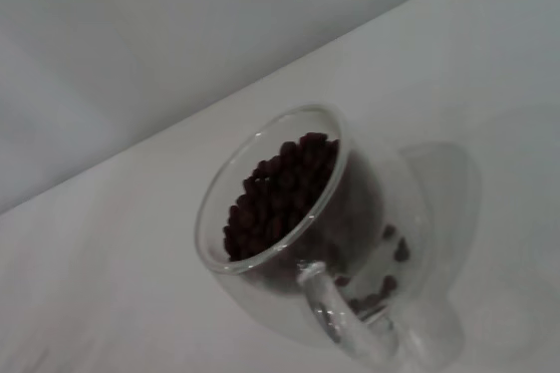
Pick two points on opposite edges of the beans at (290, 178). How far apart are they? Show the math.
Real size ≈ 7.1 cm
Opposite edges: (227, 252), (327, 137)
Apparent size = √((327 - 227)² + (252 - 137)²) = 152 px
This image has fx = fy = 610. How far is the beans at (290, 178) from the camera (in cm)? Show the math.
Distance from the camera = focal length × real size / apparent size = 610 × 7.1 / 152 = 28.5 cm
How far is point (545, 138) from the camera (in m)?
0.28
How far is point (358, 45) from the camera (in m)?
0.45
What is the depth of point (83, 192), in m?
0.70
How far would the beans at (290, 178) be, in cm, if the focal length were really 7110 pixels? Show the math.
Distance from the camera = focal length × real size / apparent size = 7110 × 7.1 / 152 = 332.1 cm
